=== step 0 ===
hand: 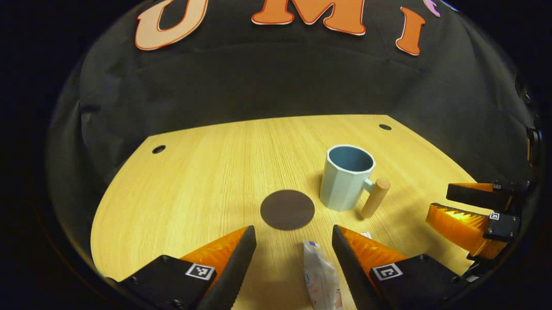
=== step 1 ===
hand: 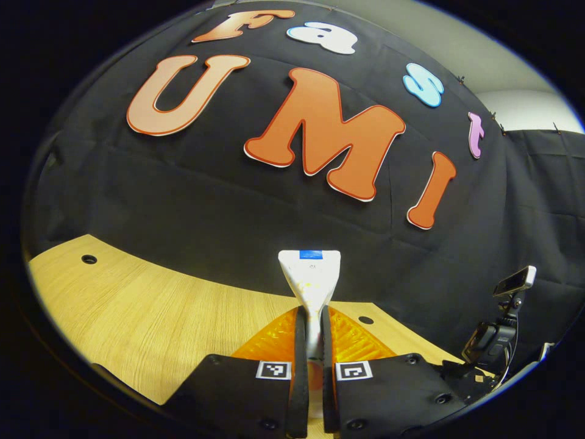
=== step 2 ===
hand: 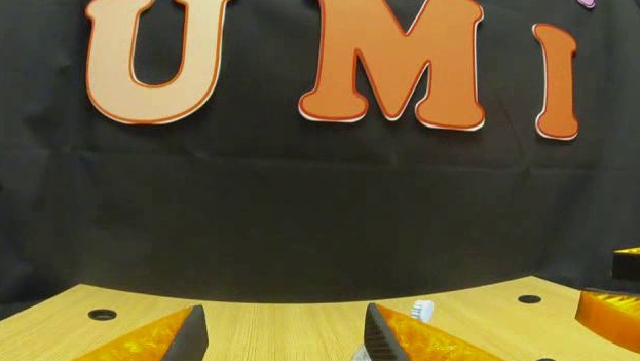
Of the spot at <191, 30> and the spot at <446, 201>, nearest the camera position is the spot at <191, 30>.
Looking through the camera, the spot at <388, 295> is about 65.9 centimeters away.
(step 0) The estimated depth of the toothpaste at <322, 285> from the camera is 11.8 centimeters.
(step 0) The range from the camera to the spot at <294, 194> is 24.6 centimeters.
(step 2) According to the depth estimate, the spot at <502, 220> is 65.0 centimeters from the camera.
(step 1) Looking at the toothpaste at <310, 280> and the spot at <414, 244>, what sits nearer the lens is the toothpaste at <310, 280>.
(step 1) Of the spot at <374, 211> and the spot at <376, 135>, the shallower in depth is the spot at <376, 135>.
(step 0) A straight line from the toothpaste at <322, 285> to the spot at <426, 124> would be 73.0 centimeters long.
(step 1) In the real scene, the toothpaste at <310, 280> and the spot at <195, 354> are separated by 31.0 centimeters, point to point.
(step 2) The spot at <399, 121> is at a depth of 58.8 centimeters.
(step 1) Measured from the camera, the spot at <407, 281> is 63.3 centimeters away.
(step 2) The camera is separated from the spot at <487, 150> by 62.1 centimeters.
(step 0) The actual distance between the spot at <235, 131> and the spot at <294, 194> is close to 28.8 centimeters.
